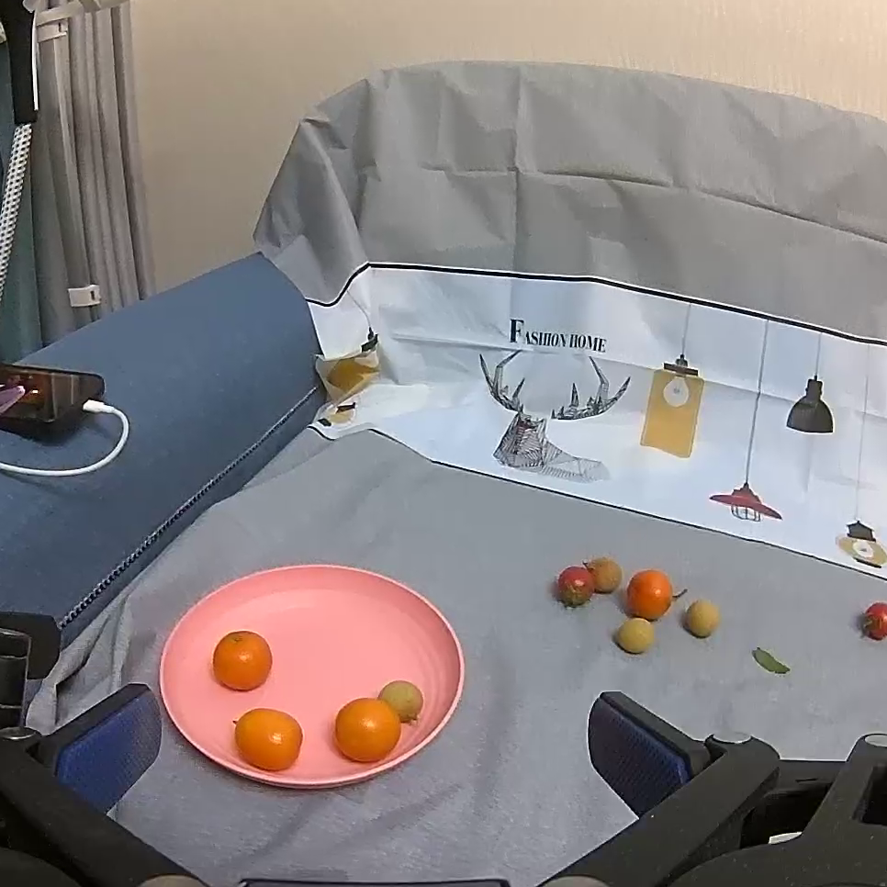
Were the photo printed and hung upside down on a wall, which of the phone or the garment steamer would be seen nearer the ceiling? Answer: the phone
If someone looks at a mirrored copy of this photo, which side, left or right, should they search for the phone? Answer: right
